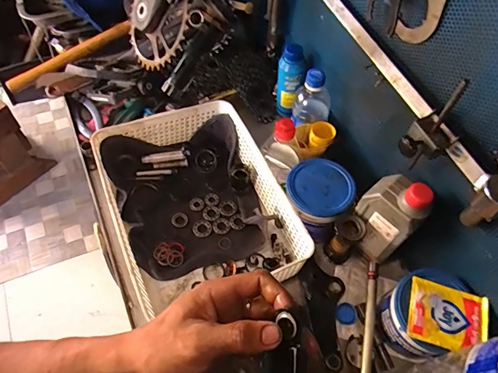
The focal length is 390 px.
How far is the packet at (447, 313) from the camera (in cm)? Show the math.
Edges: (408, 306), (488, 331)
Real size ≈ 10.7 cm
Size in the image = √((488 - 408)² + (331 - 306)²) = 84 px
Depth = focal length × real size / size in the image = 390 × 10.7 / 84 = 49.7 cm
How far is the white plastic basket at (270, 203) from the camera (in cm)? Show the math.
Edges: (97, 130), (152, 319)
Real size ≈ 31.2 cm
Size in the image = √((152 - 97)² + (319 - 130)²) = 197 px
Depth = focal length × real size / size in the image = 390 × 31.2 / 197 = 61.8 cm
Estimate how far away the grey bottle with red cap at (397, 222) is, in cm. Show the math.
Edges: (360, 250), (427, 184)
Real size ≈ 13.4 cm
Size in the image = √((427 - 360)² + (250 - 184)²) = 94 px
Depth = focal length × real size / size in the image = 390 × 13.4 / 94 = 55.6 cm
